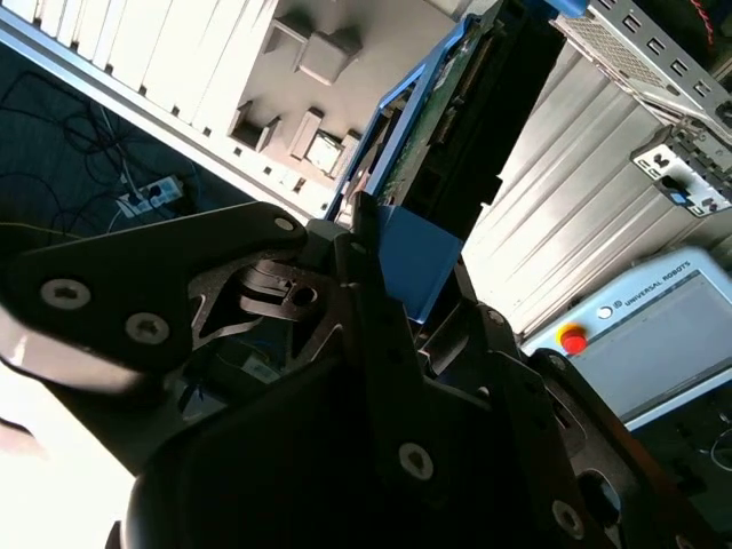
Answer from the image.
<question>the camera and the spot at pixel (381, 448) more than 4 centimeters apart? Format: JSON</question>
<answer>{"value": true}</answer>
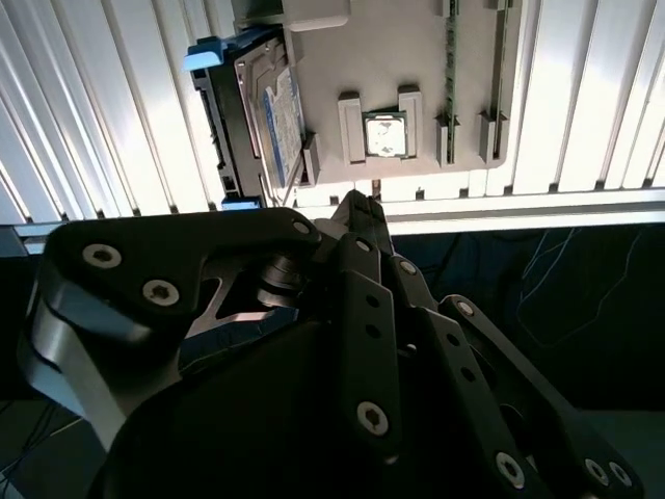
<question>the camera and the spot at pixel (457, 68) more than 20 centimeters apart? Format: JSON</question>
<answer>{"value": true}</answer>
